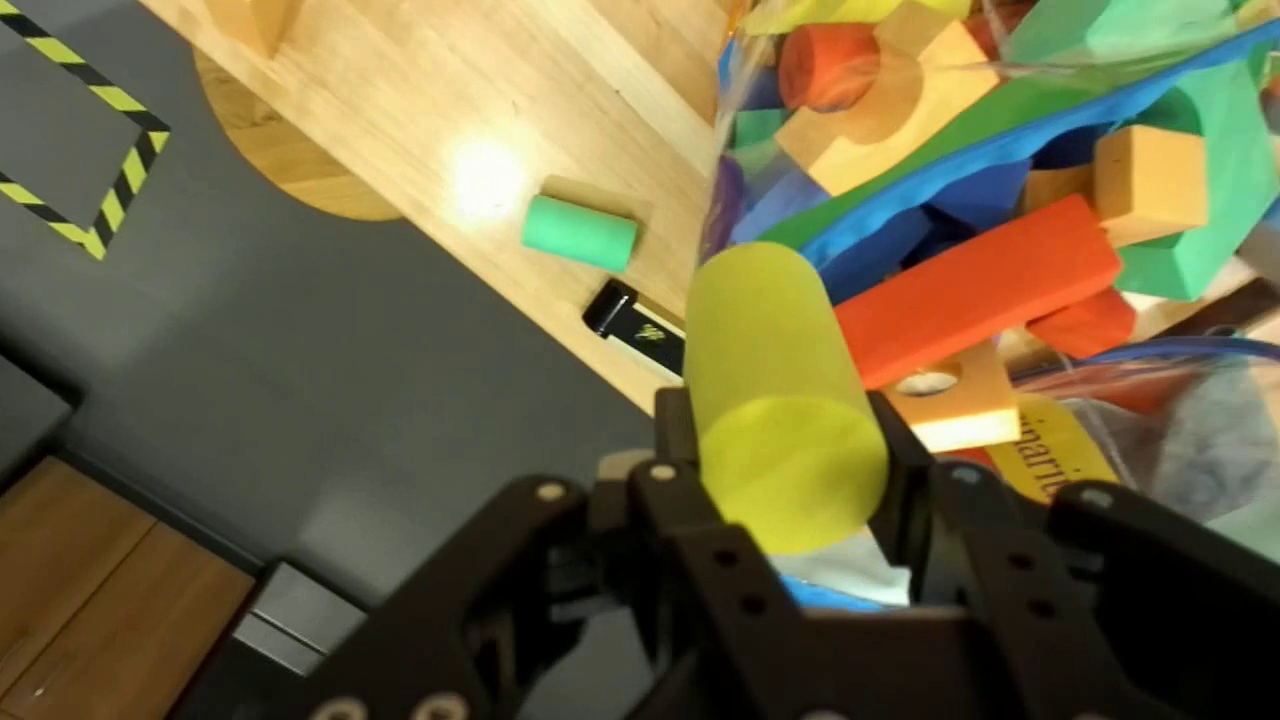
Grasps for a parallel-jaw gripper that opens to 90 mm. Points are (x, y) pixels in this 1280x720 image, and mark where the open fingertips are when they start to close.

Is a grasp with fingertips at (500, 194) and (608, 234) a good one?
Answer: No

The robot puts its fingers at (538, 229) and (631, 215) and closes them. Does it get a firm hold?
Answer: No

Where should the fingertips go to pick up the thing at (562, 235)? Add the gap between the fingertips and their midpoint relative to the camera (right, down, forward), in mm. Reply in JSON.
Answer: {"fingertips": [[557, 264], [577, 168]], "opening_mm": 75, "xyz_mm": [-50, -100, 510]}

